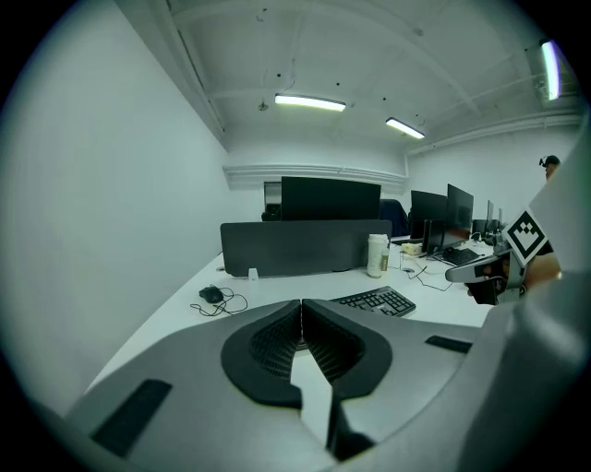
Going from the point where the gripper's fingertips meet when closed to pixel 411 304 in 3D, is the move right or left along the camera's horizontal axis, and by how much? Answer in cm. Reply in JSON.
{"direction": "right", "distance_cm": 35.2}

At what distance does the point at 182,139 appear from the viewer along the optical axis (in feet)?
4.042

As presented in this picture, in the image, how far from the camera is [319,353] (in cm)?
8.3

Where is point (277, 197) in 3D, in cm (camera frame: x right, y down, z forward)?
(-52.1, -88.6, 351.9)

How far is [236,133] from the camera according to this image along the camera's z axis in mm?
2861

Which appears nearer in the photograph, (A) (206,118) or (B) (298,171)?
(A) (206,118)

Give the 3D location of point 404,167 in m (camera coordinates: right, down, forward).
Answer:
(3.476, -2.108, 3.650)

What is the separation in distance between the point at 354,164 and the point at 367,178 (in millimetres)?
552

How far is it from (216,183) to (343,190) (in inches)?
99.99

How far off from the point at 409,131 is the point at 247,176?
13.171 ft

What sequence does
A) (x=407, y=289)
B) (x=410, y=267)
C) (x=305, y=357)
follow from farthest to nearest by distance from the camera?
1. (x=410, y=267)
2. (x=407, y=289)
3. (x=305, y=357)

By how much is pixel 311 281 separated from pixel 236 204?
3.190m

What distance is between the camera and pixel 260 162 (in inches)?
120.73

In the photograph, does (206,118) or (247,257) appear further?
(206,118)

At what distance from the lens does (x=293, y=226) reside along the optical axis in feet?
1.897

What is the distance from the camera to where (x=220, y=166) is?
255.3 cm

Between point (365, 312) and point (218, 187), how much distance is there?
3.028 meters

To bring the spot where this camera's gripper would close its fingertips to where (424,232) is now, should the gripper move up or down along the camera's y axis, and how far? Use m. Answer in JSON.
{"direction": "up", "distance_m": 0.048}

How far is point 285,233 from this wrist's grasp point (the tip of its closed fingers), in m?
0.474

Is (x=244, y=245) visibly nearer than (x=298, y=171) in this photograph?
Yes

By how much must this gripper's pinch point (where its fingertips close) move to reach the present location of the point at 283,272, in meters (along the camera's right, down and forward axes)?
(-0.074, 0.127, 0.497)

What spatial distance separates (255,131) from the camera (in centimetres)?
292.2

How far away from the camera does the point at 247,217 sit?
10.904ft

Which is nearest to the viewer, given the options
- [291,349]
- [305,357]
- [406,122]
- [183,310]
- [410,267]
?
[291,349]

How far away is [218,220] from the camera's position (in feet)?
7.943

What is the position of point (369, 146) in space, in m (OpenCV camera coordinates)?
(2.064, -2.472, 3.383)

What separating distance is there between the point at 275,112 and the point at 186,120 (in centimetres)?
209.8
